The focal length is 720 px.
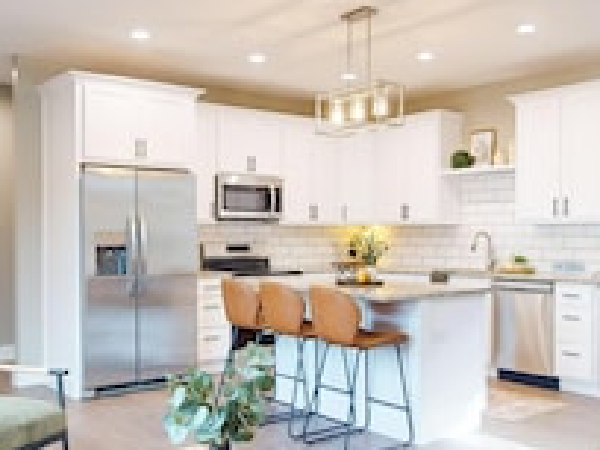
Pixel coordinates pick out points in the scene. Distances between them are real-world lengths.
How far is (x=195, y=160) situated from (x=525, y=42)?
294cm

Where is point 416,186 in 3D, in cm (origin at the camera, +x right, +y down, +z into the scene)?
(119, -37, 702)

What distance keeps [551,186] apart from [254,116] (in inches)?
111

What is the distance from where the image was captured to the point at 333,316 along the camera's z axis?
13.4 feet

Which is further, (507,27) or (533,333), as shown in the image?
(533,333)

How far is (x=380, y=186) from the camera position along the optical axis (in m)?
7.38

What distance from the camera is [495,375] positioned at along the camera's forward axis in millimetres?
6096

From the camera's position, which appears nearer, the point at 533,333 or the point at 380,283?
the point at 380,283

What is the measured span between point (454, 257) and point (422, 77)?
1793mm

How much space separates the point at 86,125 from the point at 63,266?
1112 millimetres

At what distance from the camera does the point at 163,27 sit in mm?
5065

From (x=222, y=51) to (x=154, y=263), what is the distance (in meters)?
1.77

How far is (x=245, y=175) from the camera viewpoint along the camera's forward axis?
677cm

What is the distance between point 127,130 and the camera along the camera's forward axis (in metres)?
5.86

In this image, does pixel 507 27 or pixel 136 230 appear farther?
pixel 136 230

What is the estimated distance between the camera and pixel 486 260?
22.0 ft

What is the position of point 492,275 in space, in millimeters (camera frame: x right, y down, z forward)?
(1766, 452, 6279)

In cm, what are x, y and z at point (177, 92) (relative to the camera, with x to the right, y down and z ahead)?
(-96, -109, 608)

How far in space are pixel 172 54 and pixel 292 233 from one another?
7.59 feet

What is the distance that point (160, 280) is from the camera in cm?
596

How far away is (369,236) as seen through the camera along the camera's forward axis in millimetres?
4973
